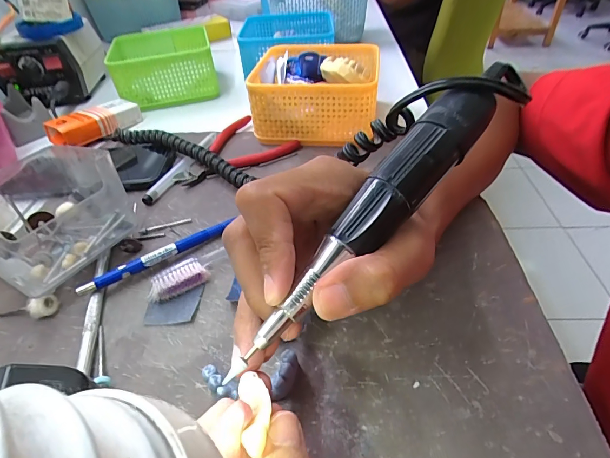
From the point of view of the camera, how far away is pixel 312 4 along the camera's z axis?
21.53 inches

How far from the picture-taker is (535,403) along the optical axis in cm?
18.6

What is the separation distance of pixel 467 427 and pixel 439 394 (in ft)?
0.06

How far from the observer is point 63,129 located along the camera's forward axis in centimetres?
39.1

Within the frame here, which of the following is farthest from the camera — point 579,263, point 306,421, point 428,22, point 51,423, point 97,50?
point 579,263

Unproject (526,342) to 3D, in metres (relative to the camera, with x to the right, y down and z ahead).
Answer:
(0.127, 0.065, 0.210)

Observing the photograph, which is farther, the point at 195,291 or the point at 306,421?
the point at 195,291

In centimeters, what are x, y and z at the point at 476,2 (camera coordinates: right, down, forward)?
(43.2, -56.9, 93.0)

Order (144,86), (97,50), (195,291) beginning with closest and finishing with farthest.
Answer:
(195,291) < (144,86) < (97,50)

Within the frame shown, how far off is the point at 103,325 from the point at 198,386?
0.08 metres

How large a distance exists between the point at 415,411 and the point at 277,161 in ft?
0.83

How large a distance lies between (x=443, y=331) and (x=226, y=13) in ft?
2.78

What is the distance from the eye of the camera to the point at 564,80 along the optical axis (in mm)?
311

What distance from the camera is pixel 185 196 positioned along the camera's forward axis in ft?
1.10

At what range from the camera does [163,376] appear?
0.684ft

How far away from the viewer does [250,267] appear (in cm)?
15.7

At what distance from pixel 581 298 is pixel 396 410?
57.04 inches

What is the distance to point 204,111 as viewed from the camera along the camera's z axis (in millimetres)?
498

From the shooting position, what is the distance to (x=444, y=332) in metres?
0.22

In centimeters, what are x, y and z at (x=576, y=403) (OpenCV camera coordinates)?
(13.6, 8.7, 18.5)

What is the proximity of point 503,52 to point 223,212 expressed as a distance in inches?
103.24

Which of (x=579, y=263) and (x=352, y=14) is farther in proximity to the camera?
(x=579, y=263)

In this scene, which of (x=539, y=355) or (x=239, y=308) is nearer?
(x=239, y=308)
